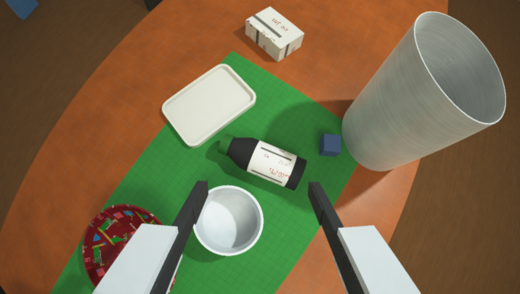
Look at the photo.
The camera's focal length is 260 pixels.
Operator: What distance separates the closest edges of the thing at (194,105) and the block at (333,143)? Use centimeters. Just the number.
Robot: 11.5
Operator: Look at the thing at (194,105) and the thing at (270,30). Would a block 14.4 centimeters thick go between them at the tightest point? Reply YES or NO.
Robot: NO
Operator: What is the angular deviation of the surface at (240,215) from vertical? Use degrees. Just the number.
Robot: 90
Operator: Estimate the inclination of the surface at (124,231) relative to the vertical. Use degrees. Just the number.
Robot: 42
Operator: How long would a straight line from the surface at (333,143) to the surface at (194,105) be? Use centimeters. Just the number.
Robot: 22.2
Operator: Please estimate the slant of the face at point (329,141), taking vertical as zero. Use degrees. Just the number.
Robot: 90
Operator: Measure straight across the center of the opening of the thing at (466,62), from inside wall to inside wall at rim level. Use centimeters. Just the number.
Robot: 13.3
